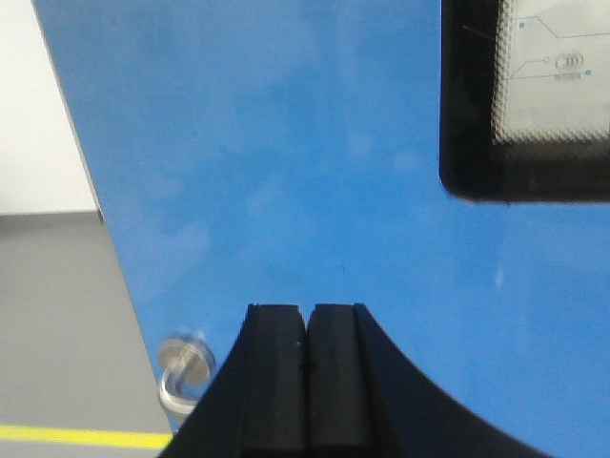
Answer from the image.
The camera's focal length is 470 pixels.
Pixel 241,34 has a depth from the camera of 10 inches.
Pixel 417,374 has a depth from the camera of 3 inches.
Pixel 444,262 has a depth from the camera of 11 inches.
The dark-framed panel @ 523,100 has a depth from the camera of 8 inches.
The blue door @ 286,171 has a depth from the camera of 11 inches.
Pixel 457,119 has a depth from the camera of 9 inches.
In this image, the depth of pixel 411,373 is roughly 3 inches.
